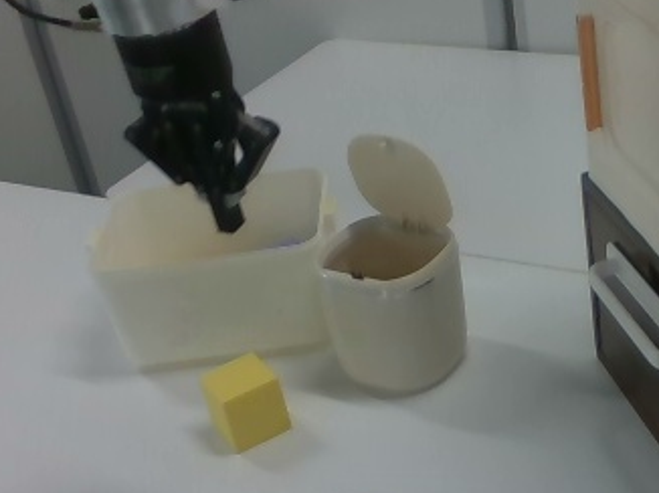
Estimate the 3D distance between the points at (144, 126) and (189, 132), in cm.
4.7
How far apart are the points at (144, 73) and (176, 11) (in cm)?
5.5
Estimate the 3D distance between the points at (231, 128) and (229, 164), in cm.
5.1
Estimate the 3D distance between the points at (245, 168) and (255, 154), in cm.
1.8
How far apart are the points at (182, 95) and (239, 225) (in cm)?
12.8
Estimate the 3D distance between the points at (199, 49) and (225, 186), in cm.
11.8
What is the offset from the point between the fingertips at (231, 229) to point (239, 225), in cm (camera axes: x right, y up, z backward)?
0.9, 0.2, 1.4
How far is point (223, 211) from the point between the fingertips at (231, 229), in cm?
2.7
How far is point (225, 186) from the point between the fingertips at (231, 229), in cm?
4.8
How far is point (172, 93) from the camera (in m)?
0.864
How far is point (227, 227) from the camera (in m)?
0.959
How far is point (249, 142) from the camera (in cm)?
89.4
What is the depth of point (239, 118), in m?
0.894
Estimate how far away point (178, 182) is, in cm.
94.6
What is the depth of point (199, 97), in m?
0.871
